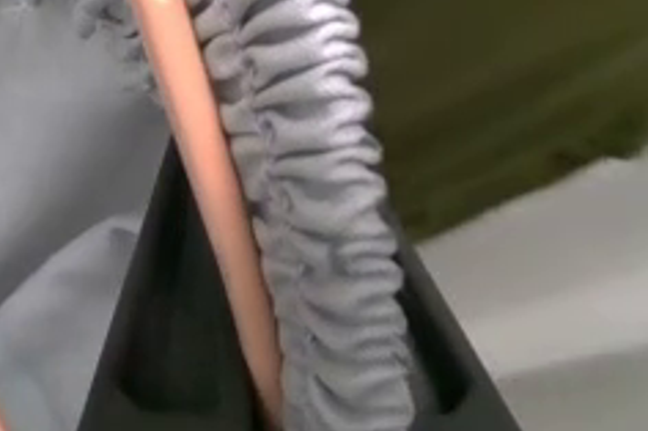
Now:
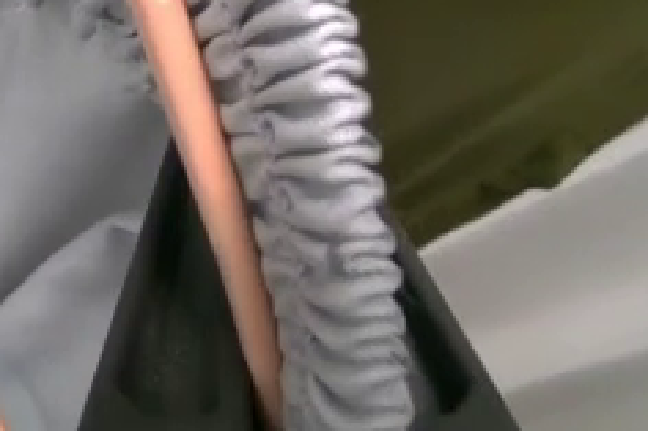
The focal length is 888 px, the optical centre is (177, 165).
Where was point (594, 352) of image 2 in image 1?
[643, 328]
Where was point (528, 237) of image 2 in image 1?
[582, 204]
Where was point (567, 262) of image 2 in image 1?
[621, 233]
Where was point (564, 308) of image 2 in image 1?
[614, 281]
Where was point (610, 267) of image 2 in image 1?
out of view
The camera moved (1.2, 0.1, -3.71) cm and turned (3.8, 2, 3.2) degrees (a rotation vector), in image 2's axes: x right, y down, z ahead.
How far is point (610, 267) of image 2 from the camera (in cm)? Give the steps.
In image 1: out of view, so can't triangulate
Depth by eye ≈ 99.8 cm
